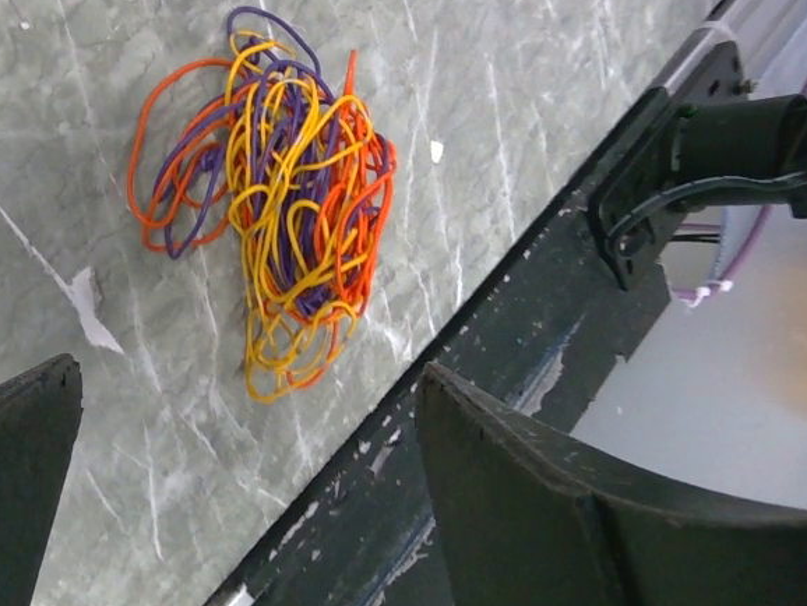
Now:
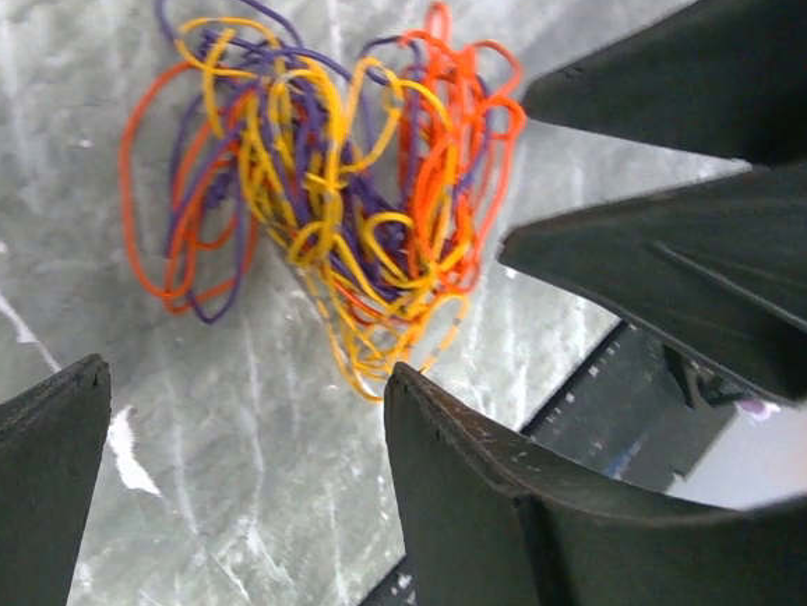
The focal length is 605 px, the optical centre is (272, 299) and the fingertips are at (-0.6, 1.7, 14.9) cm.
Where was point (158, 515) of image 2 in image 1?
[123, 372]
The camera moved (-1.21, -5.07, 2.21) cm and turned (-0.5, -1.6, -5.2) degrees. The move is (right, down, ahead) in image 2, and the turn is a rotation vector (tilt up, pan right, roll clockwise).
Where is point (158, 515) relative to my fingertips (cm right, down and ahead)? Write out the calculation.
In image 1: (123, 372)
Lens distortion: small
Without the rotation = (123, 372) rotated by (0.5, 1.6, 5.2) degrees = (135, 353)
Shift in y = 353 - 515 = -162 px
Pixels from centre = 353 - 299 = 54 px
Depth = (focal length * move down - pixels from centre * move ahead) / shift = (605 * (-5.07) - 54 * 2.21) / (-162) = (-3067.35 - 119.34) / (-162) = -3186.69 / (-162) = 19.7 cm
Right of the camera = (x - centre x) * depth / focal length = (158 - 272) * 19.7 / 605 = -3.7 cm
Down from the camera = (y - centre y) * depth / focal length = (515 - 299) * 19.7 / 605 = 7.0 cm
From the fingertips = (right, down, depth) - fingertips = (-3.7, 7.0, 19.7) - (-0.6, 1.7, 14.9) = (-3.1, 5.3, 4.8) cm
Between the fingers? no
